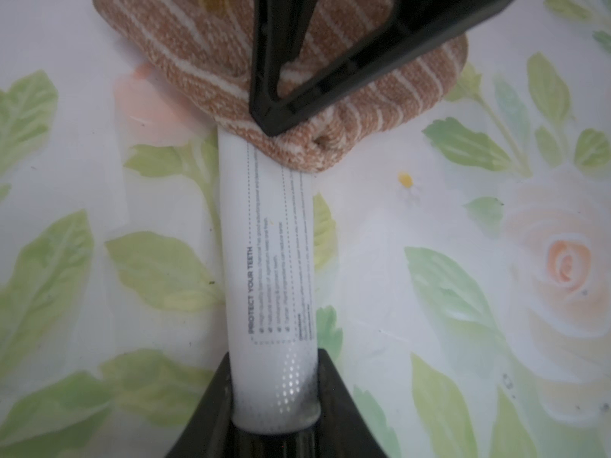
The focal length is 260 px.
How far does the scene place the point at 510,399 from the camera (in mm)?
122

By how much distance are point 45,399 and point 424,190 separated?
0.17 m

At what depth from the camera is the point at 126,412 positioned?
8.4cm

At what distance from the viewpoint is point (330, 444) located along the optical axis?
0.224 feet

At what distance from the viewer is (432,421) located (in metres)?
0.11

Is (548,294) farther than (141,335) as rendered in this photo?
Yes

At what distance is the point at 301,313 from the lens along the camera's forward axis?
0.09 m

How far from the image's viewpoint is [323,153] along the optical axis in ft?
0.35

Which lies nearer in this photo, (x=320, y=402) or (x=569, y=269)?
(x=320, y=402)

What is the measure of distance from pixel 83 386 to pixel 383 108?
0.15 metres

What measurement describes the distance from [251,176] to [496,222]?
0.13 meters

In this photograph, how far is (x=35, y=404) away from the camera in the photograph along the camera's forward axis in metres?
0.08

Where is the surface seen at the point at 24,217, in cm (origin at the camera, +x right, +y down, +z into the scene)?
(-11.0, -0.4, 8.9)

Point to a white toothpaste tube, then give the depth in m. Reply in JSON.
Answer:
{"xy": [268, 245], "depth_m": 0.094}

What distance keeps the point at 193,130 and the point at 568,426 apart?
0.678 feet

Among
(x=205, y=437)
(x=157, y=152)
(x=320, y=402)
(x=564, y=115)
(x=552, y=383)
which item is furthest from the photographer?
(x=564, y=115)

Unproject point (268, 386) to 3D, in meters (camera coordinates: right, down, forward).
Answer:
(-0.011, 0.043, 0.076)

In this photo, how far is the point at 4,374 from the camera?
0.255 ft
